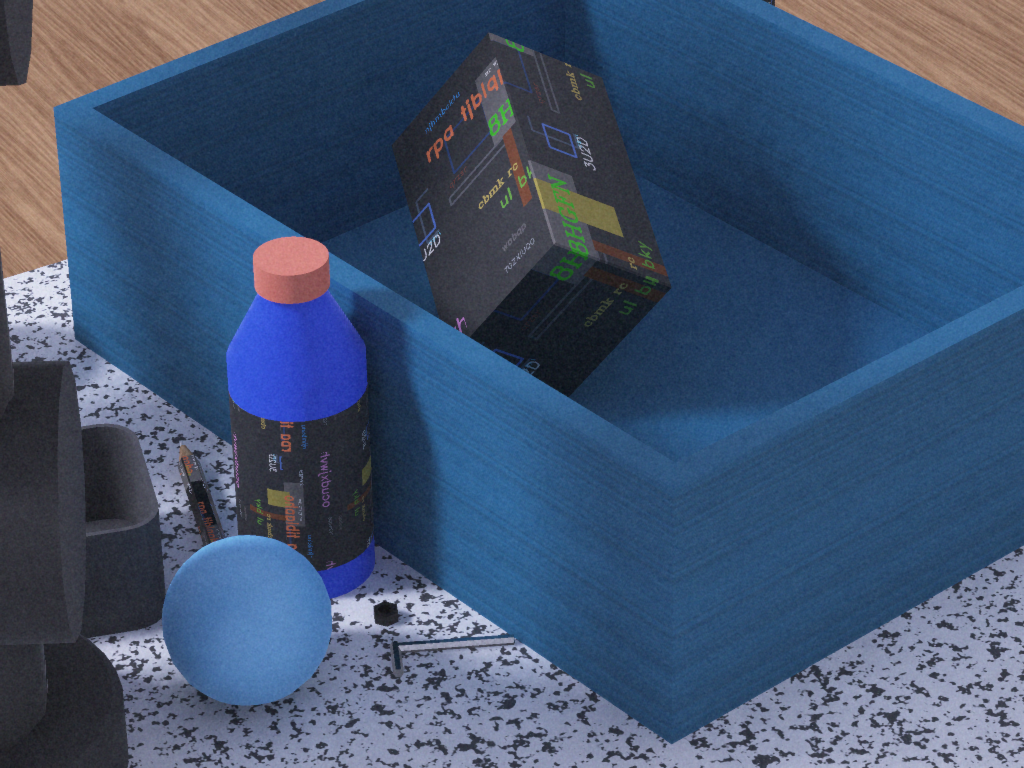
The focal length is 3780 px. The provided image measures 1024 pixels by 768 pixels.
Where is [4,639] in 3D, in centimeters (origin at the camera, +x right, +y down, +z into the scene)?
(-18.5, 9.3, 137.4)

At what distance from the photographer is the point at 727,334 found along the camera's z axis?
1710 millimetres

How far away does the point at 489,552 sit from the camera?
1.515 m

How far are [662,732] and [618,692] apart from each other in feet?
0.085

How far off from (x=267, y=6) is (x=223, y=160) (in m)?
2.064

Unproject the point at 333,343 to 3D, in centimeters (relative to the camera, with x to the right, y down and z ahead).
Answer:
(-7.1, -1.6, 149.5)

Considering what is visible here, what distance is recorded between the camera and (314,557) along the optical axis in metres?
1.535

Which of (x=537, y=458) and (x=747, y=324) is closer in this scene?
(x=537, y=458)

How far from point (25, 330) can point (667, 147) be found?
12.60 inches

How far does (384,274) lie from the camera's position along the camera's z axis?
5.771ft

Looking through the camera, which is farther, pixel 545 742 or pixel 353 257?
pixel 353 257

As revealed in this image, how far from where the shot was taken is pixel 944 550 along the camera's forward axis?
60.42 inches

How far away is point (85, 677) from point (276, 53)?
1.242 feet

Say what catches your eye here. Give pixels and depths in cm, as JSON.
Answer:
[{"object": "ball", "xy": [247, 620], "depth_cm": 144.7}, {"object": "pencil", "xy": [199, 497], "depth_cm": 159.5}]

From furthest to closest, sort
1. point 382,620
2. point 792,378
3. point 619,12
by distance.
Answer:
1. point 619,12
2. point 792,378
3. point 382,620

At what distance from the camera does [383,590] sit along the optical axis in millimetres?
1553

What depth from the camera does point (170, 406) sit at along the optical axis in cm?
167.2

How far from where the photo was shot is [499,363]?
4.835ft
